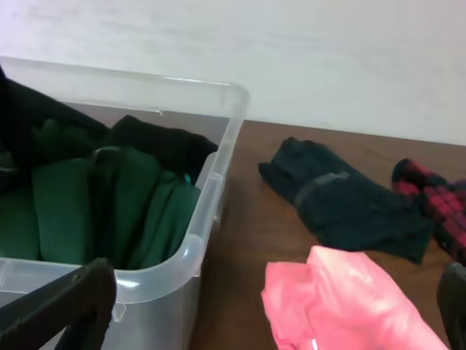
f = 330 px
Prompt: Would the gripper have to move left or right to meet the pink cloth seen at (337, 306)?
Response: right

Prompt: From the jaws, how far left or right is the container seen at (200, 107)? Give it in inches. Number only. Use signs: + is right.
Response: -3.5

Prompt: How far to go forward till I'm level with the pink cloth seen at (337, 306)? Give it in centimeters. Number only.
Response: 10.8

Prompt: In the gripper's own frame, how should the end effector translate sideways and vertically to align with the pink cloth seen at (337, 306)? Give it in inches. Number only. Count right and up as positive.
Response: [1.8, -4.9]

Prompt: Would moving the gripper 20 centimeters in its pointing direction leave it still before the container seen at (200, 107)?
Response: yep

